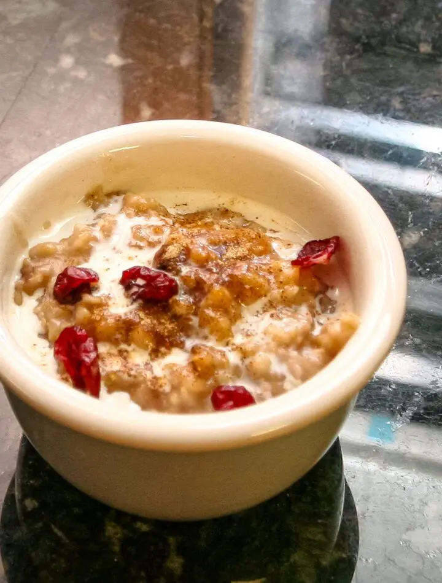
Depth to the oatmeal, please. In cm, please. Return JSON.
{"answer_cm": 27.5}

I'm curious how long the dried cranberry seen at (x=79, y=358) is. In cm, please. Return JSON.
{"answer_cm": 1.8}

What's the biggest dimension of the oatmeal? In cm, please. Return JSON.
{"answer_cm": 8.6}

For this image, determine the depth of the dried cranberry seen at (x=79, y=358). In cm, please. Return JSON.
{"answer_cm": 25.7}

